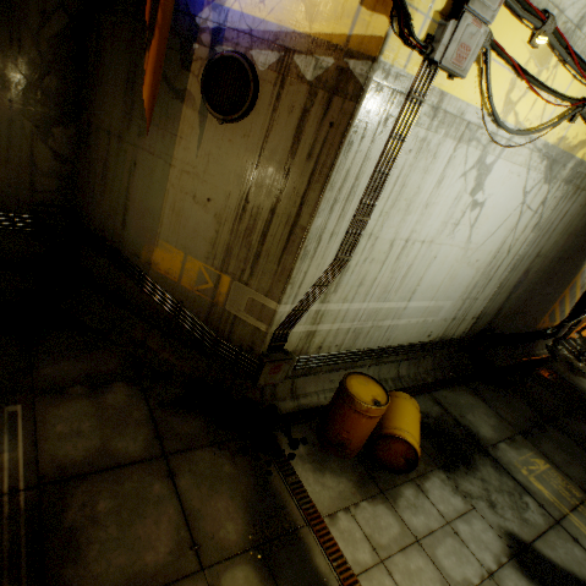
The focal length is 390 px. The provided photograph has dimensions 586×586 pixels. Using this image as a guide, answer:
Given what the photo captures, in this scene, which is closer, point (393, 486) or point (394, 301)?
point (393, 486)

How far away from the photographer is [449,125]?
17.9 ft

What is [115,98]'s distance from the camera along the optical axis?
566cm

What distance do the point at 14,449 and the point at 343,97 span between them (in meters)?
5.82

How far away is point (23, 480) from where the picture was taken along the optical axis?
4.44m

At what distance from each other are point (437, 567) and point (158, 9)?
302 inches

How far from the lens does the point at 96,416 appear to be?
17.9ft

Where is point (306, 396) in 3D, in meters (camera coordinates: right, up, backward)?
(0.24, -1.92, -7.32)

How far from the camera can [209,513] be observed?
493 cm

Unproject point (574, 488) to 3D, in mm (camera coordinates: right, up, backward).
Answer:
(5429, -3784, -7974)

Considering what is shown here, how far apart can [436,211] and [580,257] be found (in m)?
6.90

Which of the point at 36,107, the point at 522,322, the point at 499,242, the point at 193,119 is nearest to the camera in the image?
the point at 193,119

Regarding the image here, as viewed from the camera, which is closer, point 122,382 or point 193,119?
point 193,119

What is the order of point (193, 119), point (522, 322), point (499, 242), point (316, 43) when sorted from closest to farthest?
point (316, 43) < point (193, 119) < point (499, 242) < point (522, 322)

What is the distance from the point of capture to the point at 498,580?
18.6 feet

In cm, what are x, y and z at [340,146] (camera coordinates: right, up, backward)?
(57, 178, -475)

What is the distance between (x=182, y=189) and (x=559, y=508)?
28.0 ft

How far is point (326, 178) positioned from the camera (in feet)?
16.2

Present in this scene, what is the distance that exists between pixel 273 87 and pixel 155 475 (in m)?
5.18

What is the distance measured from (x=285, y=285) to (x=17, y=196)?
4.72 meters

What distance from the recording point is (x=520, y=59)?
544cm

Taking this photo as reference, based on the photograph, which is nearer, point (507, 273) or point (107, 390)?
point (107, 390)

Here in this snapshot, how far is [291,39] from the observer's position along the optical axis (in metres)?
4.55
